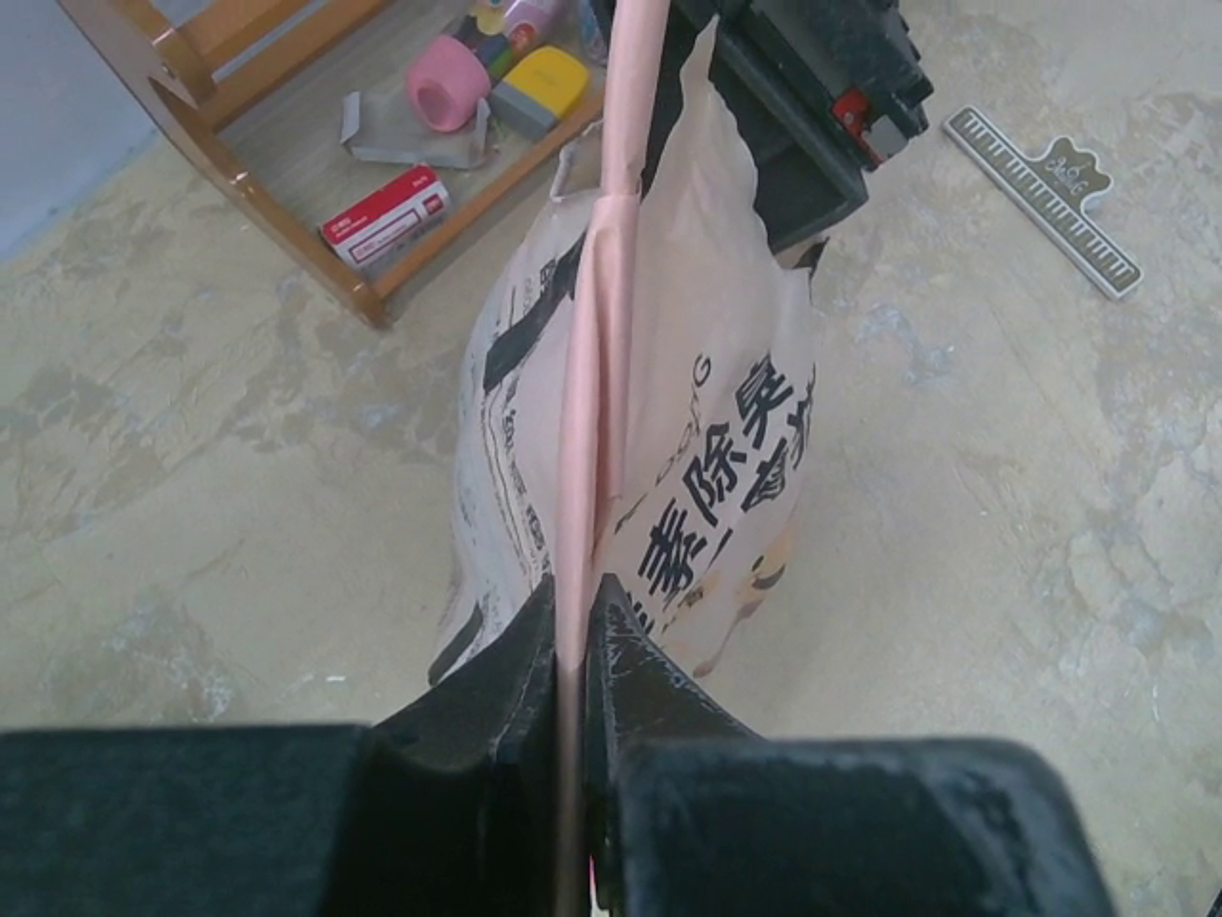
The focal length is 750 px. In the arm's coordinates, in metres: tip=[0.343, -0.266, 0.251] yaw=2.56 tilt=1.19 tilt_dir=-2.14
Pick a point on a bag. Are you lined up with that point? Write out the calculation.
Bag: at (684, 514)
Going straight down, the gripper lands at: (579, 589)
Gap right in the image ≈ 0.022 m
Gap up in the image ≈ 0.019 m
Image right, in the arm's axes = (cos(yaw), sin(yaw)) = (cos(2.56), sin(2.56)) = (-0.836, 0.549)
Image up, in the arm's axes = (-sin(yaw), cos(yaw)) = (-0.549, -0.836)
Move = gap right × image right + gap up × image up = 0.022 × (-0.836, 0.549) + 0.019 × (-0.549, -0.836) = (-0.029, -0.004) m
New position = tip + move = (0.343, -0.266) + (-0.029, -0.004) = (0.314, -0.270) m
Length of the move = √((-0.029)² + (-0.004)²) = 0.029 m
Lined up (within 0.02 m)? 0.029 ≥ 0.02, so no
